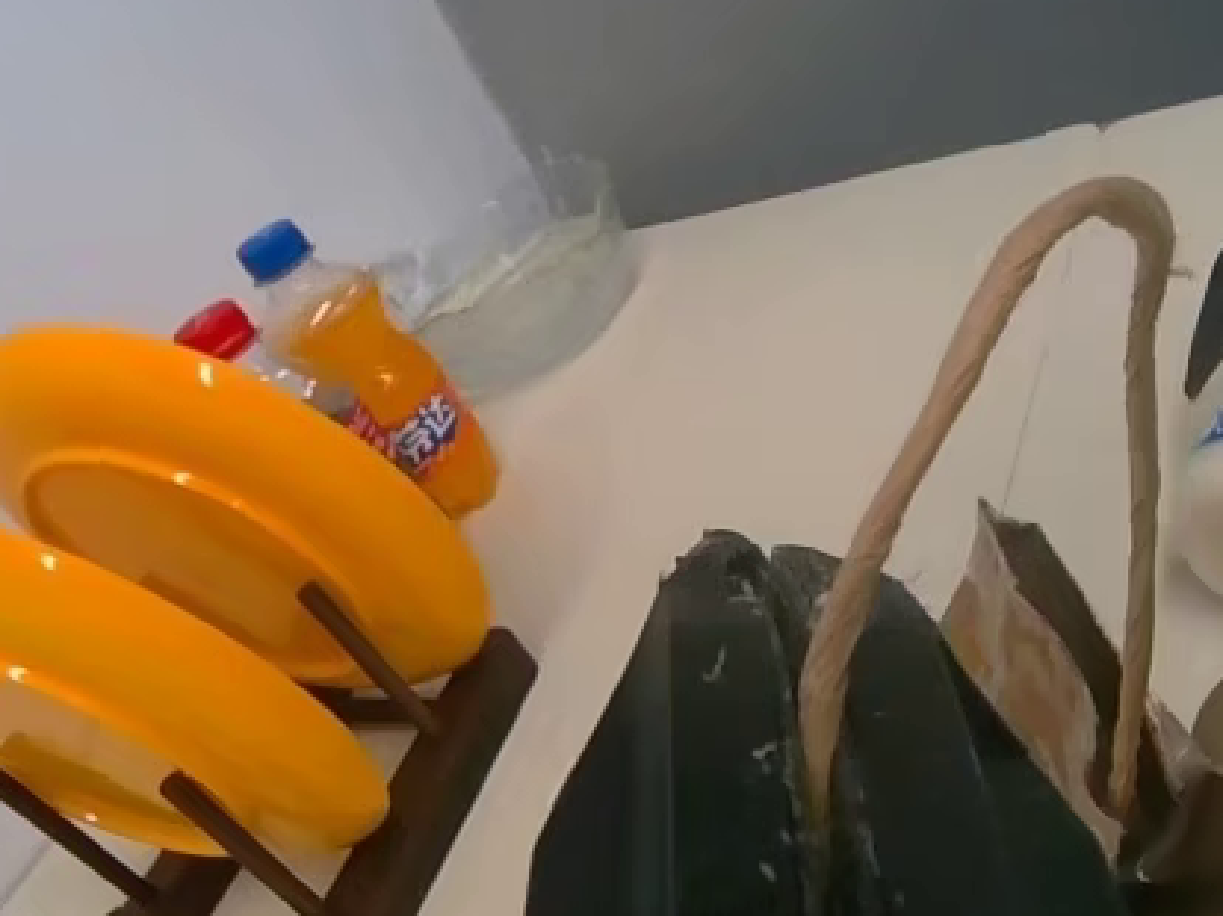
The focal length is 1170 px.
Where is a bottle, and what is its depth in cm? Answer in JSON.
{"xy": [329, 326], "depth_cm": 46.3}
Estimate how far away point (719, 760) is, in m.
0.06
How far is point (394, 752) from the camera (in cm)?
41.9
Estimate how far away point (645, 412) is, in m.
0.56
